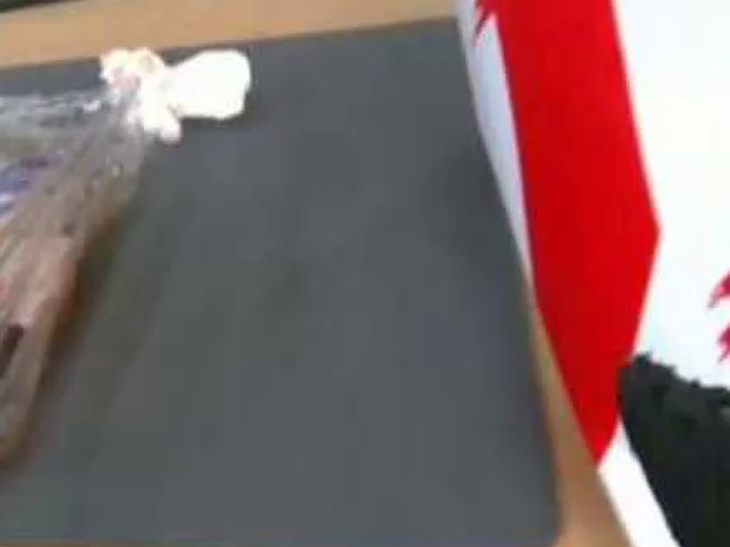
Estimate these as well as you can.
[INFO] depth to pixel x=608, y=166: 20.5 cm
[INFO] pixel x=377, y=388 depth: 32.0 cm
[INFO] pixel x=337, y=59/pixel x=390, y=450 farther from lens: pixel x=337, y=59
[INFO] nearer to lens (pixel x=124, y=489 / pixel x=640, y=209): pixel x=640, y=209
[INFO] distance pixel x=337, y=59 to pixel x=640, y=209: 37.2 cm
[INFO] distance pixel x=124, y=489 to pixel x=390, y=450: 9.8 cm
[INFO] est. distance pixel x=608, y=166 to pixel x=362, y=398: 13.6 cm
